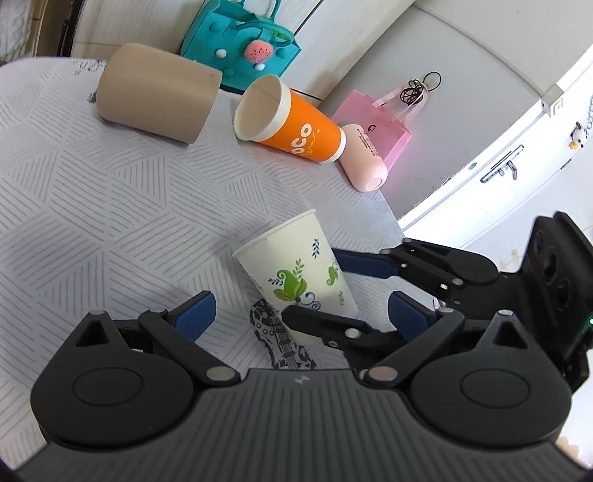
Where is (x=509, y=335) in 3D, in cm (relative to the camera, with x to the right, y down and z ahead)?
(7.1, 3.6, 6.8)

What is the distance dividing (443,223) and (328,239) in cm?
95.2

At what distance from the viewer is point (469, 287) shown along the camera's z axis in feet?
0.528

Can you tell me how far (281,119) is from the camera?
0.890ft

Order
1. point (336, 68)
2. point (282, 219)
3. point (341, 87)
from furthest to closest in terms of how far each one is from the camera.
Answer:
1. point (341, 87)
2. point (336, 68)
3. point (282, 219)

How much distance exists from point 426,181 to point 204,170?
790mm

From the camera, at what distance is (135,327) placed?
83mm

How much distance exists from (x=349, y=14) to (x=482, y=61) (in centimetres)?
50.8

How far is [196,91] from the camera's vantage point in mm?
195

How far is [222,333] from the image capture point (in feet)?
0.561

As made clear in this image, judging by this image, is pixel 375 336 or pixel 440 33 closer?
pixel 375 336

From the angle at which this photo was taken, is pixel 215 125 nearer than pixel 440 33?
Yes

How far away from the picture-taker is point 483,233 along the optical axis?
1.466 metres

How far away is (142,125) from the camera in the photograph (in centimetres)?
20.5

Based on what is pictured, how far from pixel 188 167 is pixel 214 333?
0.149m

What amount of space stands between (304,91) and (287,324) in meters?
1.122

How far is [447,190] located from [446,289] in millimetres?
794

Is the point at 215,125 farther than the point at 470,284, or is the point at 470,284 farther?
the point at 215,125

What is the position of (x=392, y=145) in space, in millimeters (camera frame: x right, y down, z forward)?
(302, -275, 841)

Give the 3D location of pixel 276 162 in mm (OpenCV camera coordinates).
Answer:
(-28, -79, 322)

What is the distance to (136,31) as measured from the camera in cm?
53.3

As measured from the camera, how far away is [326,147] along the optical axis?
342mm

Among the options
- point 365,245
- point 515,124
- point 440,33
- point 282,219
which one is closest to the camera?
point 282,219
